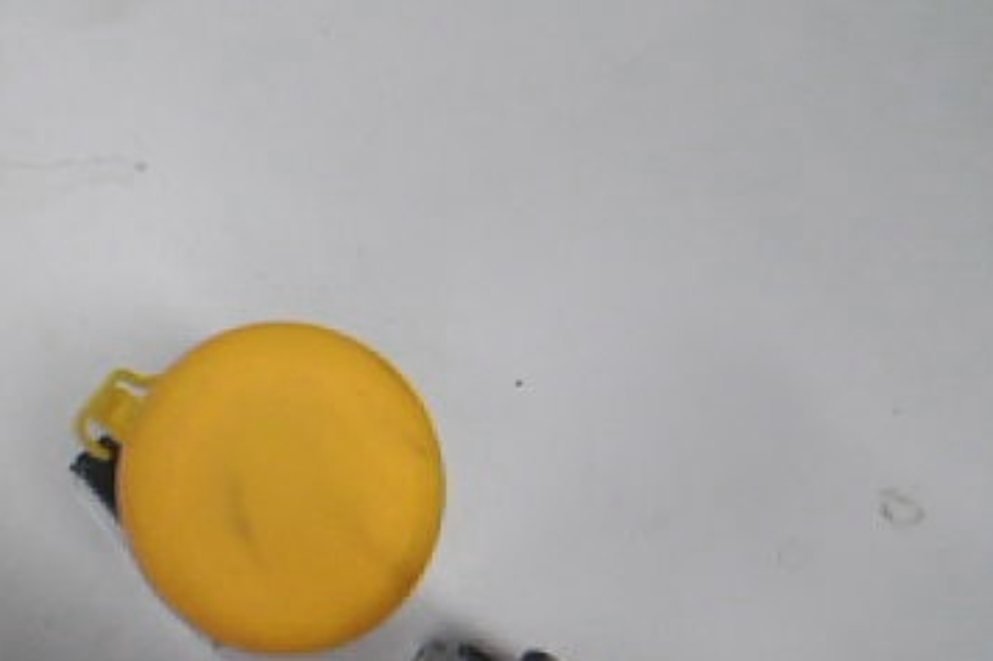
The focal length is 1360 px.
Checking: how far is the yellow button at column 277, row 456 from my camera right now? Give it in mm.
about 159 mm
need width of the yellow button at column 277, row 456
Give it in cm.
about 3.8 cm
